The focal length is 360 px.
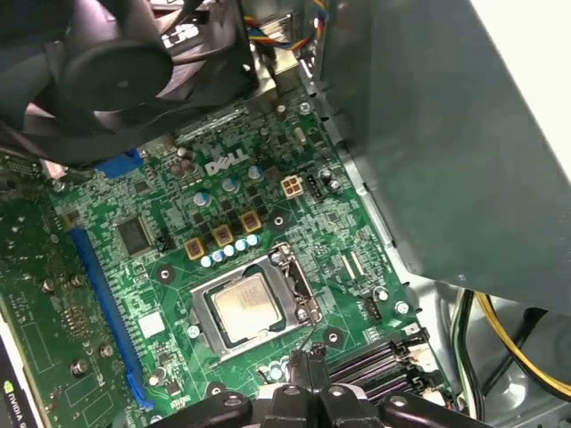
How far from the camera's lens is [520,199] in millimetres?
85

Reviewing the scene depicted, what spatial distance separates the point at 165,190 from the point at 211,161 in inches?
1.29

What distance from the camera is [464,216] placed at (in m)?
0.117

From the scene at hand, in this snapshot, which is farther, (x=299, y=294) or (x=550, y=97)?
(x=299, y=294)

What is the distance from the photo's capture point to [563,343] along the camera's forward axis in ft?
0.697

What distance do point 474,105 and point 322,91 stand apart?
0.474 feet

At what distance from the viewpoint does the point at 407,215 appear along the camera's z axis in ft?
0.565

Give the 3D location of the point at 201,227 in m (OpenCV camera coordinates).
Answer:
(-0.050, 0.005, 0.213)

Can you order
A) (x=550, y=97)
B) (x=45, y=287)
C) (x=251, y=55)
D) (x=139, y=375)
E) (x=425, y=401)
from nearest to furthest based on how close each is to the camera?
(x=550, y=97) → (x=425, y=401) → (x=251, y=55) → (x=45, y=287) → (x=139, y=375)

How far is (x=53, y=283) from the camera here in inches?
6.71

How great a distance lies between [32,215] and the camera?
18.0 centimetres

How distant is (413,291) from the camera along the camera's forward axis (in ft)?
0.708

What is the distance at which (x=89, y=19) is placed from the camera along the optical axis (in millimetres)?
102

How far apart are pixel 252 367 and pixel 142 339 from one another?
6.8cm

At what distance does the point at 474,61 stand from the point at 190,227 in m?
0.172

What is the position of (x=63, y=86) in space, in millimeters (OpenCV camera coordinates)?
(-71, -42, 112)

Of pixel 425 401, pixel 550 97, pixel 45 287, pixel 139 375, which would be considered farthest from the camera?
pixel 139 375

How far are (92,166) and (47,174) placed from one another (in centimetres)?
5.4

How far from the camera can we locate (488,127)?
0.085 meters

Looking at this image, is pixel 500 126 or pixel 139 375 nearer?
pixel 500 126

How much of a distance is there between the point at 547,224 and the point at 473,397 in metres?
0.158

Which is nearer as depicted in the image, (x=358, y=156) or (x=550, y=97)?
(x=550, y=97)

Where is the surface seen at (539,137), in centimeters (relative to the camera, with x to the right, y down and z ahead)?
(5.2, -1.7, 7.1)
